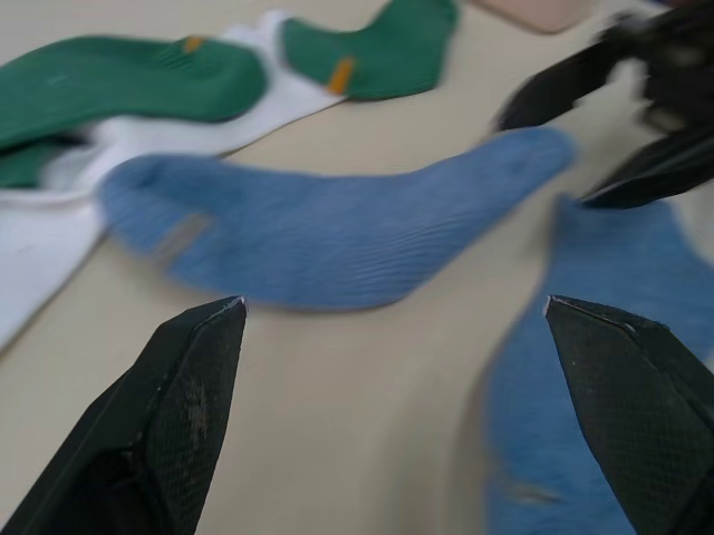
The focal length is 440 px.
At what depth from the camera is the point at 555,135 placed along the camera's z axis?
0.202 metres

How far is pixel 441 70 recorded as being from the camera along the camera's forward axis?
0.307 metres

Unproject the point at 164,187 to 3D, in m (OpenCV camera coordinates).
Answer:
(-0.076, -0.031, 0.173)

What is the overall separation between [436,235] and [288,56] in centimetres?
16.0

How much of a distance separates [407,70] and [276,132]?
11.0 centimetres

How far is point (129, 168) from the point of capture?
0.168 meters

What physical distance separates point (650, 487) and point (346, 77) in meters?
0.251

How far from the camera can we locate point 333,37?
28.7cm

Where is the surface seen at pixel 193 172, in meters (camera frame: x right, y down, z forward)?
(-0.067, -0.039, 0.182)

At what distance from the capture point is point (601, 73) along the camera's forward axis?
0.744ft

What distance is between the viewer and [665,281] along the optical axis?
0.211 meters

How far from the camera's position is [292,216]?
0.622ft

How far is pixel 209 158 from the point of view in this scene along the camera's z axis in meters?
0.194

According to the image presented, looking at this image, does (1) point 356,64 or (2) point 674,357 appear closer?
(2) point 674,357

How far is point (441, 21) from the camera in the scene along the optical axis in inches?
13.12

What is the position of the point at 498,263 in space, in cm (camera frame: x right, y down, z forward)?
(6.7, -0.1, 20.9)

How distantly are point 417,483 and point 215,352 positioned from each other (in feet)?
0.309

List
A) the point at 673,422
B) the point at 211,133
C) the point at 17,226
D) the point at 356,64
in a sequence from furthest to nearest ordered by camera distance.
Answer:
the point at 356,64, the point at 211,133, the point at 17,226, the point at 673,422

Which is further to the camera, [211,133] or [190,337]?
[211,133]

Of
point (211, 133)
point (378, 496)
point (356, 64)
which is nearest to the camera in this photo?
point (378, 496)

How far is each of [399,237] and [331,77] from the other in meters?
0.128

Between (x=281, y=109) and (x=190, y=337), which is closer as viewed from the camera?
(x=190, y=337)

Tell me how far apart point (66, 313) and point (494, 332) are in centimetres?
16.4
